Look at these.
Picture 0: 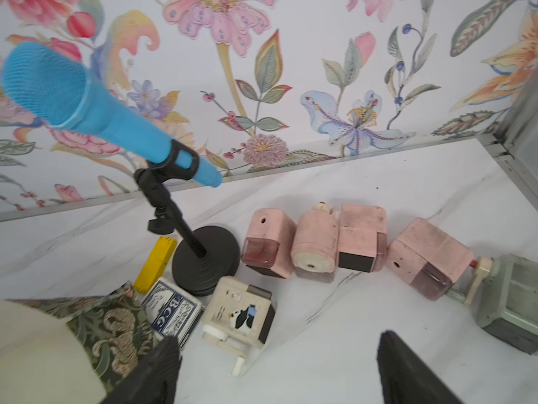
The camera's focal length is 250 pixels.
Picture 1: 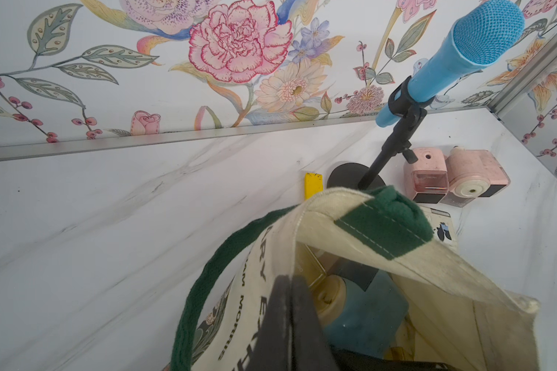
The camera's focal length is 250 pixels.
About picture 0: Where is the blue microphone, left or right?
Left.

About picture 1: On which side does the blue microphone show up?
Right.

